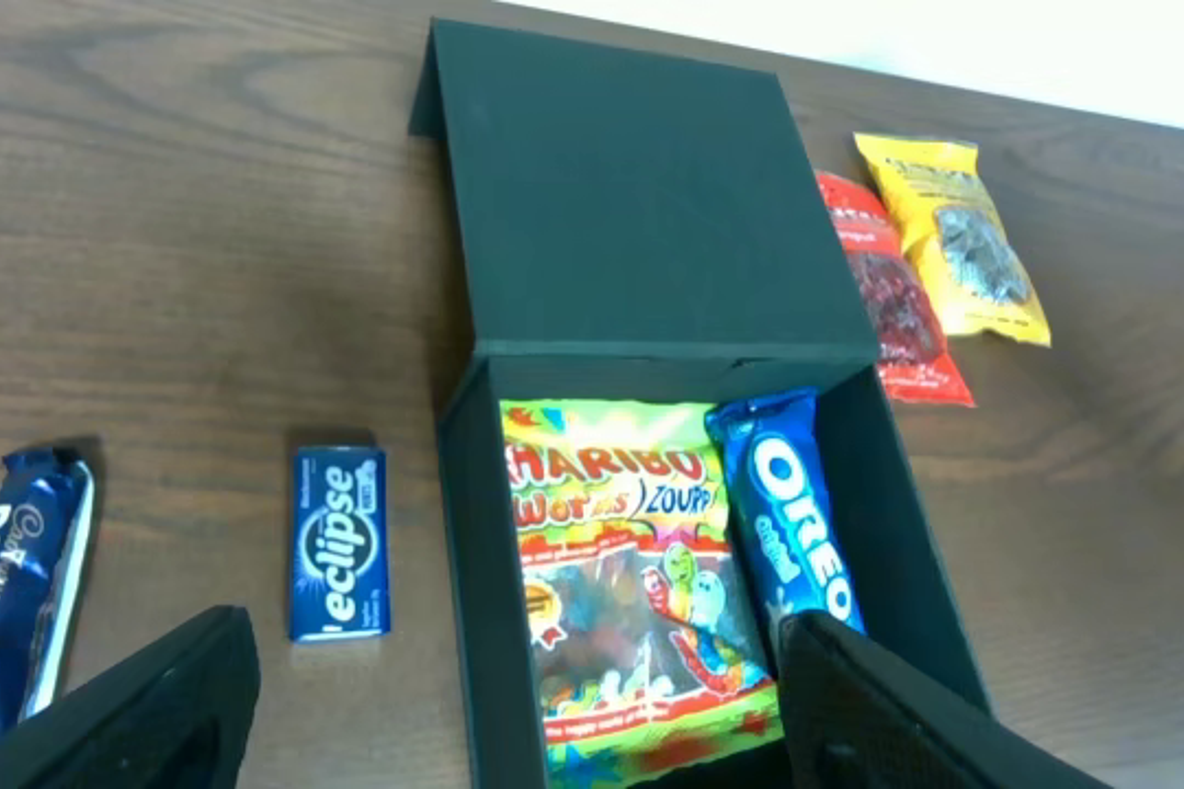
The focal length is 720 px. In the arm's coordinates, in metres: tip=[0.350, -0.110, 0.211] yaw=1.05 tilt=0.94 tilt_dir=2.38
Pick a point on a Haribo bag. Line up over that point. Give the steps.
Haribo bag: pixel (656, 689)
Spot straight below the gripper: (337, 705)
Gap right in the picture ≈ 0.121 m
Gap up in the picture ≈ 0.007 m
Picture right, in the arm's axes = (cos(yaw), sin(yaw)) = (cos(1.05), sin(1.05)) = (0.498, 0.867)
Picture up, in the arm's axes = (-sin(yaw), cos(yaw)) = (-0.867, 0.498)
Move = gap right * picture right + gap up * picture up = 0.121 * (0.498, 0.867) + 0.007 * (-0.867, 0.498) = (0.054, 0.108) m
New position = tip + move = (0.350, -0.110) + (0.054, 0.108) = (0.404, -0.002) m
Distance to move = sqrt(0.054^2 + 0.108^2) = 0.121 m
Lined up to begin with (within 0.02 m)? 0.121 >= 0.02, so no
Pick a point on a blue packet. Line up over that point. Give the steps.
Blue packet: pixel (764, 426)
Spot straight below the gripper: (337, 705)
Gap right in the picture ≈ 0.186 m
Gap up in the picture ≈ 0.128 m
Picture right, in the arm's axes = (cos(yaw), sin(yaw)) = (cos(1.05), sin(1.05)) = (0.498, 0.867)
Picture up, in the arm's axes = (-sin(yaw), cos(yaw)) = (-0.867, 0.498)
Move = gap right * picture right + gap up * picture up = 0.186 * (0.498, 0.867) + 0.128 * (-0.867, 0.498) = (-0.018, 0.225) m
New position = tip + move = (0.350, -0.110) + (-0.018, 0.225) = (0.332, 0.115) m
Distance to move = sqrt((-0.018)^2 + 0.225^2) = 0.226 m
Lined up to begin with (within 0.02 m)? 0.226 >= 0.02, so no
